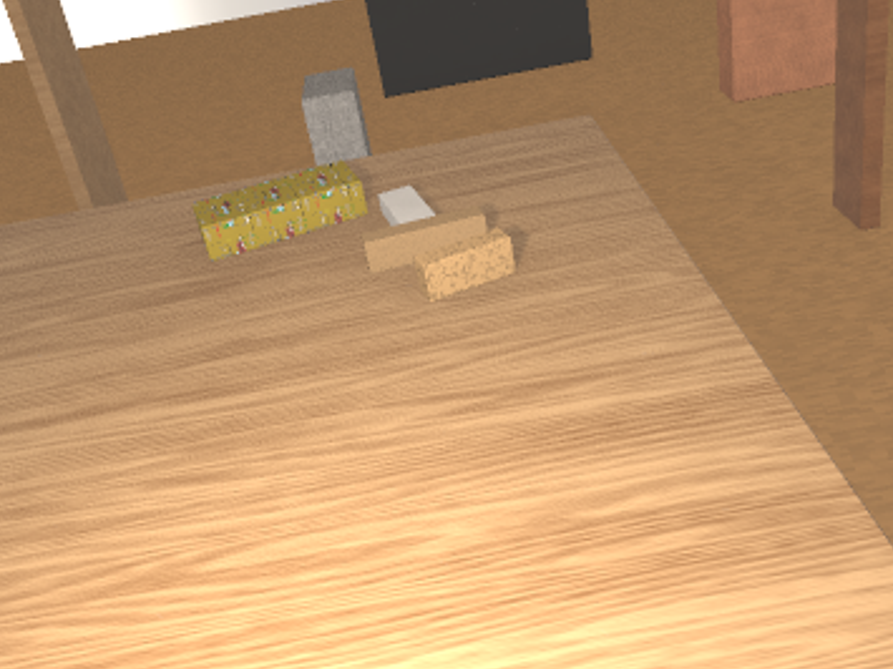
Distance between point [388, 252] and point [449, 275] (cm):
9.1 cm
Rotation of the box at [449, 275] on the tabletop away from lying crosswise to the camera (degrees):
23 degrees
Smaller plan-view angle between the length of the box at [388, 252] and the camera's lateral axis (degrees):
12 degrees
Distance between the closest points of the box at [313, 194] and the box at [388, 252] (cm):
11.4 cm
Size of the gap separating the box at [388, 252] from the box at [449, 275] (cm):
4.2 cm
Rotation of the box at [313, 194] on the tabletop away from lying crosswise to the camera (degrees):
21 degrees
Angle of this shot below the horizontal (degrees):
32 degrees
